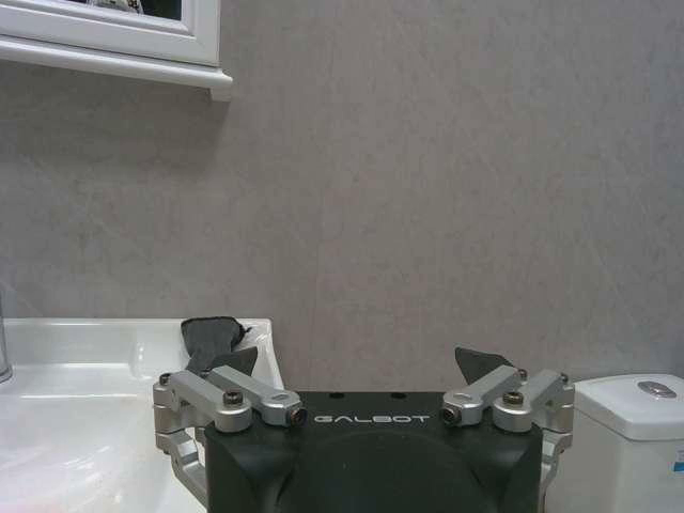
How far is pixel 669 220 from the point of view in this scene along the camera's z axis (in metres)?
0.944

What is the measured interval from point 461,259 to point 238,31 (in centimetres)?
57.1

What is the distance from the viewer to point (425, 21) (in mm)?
732

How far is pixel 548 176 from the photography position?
850mm

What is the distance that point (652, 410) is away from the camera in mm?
832

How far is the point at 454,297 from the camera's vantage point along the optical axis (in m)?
0.846

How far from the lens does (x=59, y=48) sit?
51.2 cm

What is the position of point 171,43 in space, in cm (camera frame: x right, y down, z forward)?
(-21.5, -28.2, 54.3)

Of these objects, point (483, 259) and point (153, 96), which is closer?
point (153, 96)

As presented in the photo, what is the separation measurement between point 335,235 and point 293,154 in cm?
16.1

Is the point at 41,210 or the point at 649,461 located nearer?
the point at 41,210

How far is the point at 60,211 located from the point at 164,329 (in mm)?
242

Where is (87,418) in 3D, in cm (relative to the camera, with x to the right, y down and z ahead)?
(-34.8, 22.5, 57.9)

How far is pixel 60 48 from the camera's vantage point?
512 millimetres

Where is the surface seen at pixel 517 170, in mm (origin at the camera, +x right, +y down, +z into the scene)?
(364, -176, 831)

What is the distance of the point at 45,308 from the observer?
66.1 centimetres

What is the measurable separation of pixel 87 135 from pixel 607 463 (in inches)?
44.53

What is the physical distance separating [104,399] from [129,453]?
0.086 m

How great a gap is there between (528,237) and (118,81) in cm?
80.0

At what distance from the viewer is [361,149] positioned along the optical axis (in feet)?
2.448
